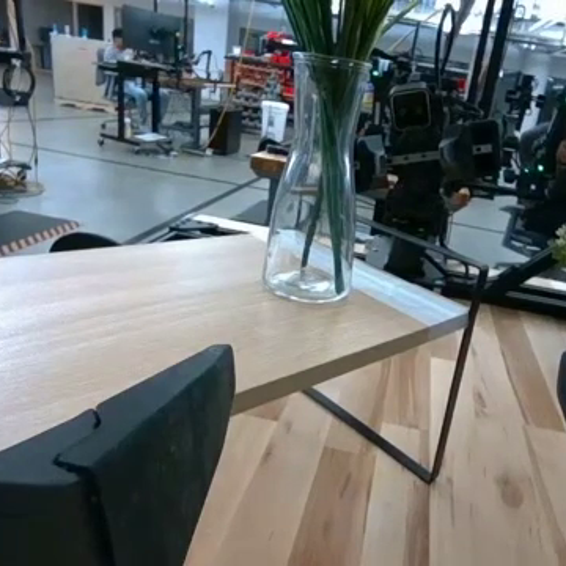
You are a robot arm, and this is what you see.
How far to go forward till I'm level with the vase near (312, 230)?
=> Roughly 8.0 inches.
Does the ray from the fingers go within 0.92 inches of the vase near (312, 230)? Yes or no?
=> no
